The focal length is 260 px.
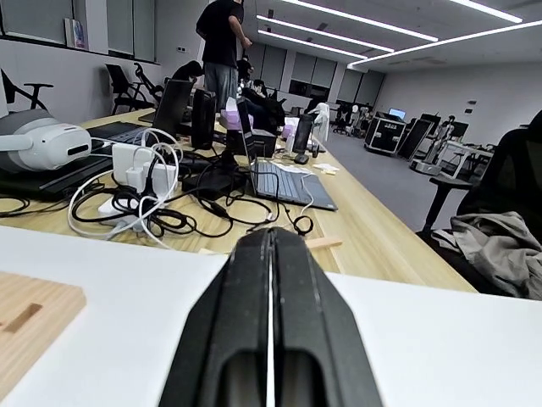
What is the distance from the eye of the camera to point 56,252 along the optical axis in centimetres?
35.9

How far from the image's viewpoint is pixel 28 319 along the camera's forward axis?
0.24 meters

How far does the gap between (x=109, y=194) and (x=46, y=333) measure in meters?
0.36

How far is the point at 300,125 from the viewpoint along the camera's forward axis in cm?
131.8

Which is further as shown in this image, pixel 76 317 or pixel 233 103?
pixel 233 103

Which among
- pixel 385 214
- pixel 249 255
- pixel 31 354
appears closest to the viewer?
pixel 249 255

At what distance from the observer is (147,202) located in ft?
1.49

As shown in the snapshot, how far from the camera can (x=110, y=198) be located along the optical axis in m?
0.48

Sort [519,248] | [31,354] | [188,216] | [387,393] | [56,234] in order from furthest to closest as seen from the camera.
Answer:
[519,248] → [188,216] → [56,234] → [387,393] → [31,354]

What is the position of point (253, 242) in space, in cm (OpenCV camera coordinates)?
(-0.5, 0.8, 8.1)

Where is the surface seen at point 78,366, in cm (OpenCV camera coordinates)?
(-17.9, 13.8, 23.8)

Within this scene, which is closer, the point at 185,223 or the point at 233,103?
the point at 185,223

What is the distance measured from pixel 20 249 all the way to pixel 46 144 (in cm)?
22.3

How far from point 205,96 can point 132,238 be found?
0.72 m

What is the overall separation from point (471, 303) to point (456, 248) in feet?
2.81

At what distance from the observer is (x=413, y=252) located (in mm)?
605

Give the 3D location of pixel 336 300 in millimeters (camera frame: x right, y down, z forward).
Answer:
(17, 21, 65)

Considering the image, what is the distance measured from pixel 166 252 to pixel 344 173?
0.94m

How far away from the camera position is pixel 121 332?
0.28 meters

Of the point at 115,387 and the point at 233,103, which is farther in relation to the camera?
the point at 233,103

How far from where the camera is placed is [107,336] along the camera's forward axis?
270mm

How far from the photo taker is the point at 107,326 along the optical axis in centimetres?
27.9

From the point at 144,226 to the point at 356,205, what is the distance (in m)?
0.63
